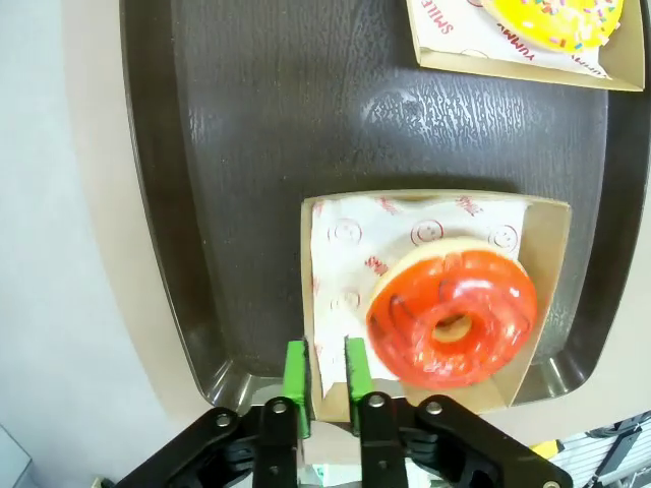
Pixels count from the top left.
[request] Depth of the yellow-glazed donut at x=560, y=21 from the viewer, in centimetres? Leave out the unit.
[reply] 11.7
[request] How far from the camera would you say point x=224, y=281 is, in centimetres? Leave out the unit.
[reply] 22.9
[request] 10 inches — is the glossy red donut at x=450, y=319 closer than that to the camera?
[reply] Yes.
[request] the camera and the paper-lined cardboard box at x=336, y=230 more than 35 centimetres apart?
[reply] No.
